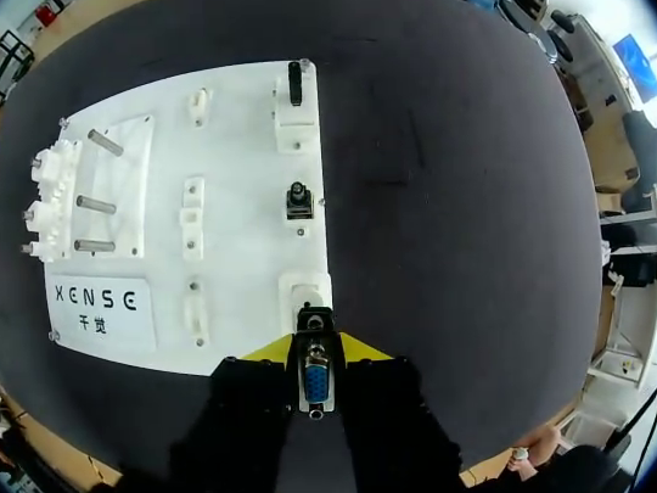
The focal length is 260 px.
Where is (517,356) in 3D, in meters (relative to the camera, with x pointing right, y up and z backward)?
(0.209, -0.122, -0.209)

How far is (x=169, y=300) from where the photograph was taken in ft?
0.531

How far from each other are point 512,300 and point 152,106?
15.24 inches

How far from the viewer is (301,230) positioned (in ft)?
0.574

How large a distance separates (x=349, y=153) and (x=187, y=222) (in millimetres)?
131

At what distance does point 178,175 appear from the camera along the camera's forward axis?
165mm

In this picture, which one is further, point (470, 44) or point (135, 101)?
point (470, 44)

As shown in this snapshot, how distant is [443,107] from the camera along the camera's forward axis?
0.204 m

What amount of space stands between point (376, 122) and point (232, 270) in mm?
163

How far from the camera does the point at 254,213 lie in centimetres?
17.2

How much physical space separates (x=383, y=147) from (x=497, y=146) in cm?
13.3

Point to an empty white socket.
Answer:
[305,291]

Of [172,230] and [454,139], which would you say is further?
[454,139]

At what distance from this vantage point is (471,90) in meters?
0.210

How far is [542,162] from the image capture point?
0.221 metres

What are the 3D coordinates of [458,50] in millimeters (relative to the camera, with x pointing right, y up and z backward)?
(156, 234, -212)

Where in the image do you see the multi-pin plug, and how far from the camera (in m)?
[315,384], 0.081 m

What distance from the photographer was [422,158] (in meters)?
0.199
